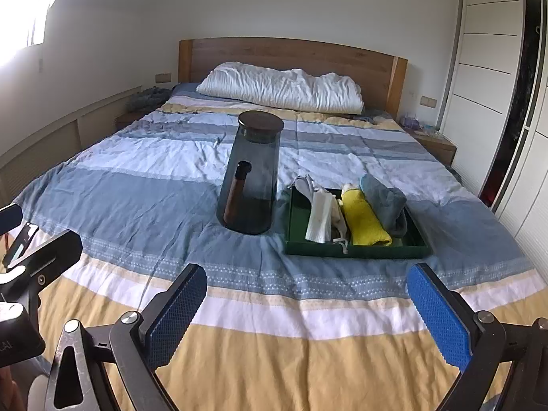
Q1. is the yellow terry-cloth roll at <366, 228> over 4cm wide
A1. yes

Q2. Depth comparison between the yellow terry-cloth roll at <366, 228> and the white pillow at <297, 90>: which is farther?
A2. white pillow

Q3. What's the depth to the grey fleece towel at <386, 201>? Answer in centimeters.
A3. 52.1

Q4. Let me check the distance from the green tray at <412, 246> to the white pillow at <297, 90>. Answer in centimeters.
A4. 122.5

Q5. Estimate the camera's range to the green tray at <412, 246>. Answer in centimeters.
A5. 49.8

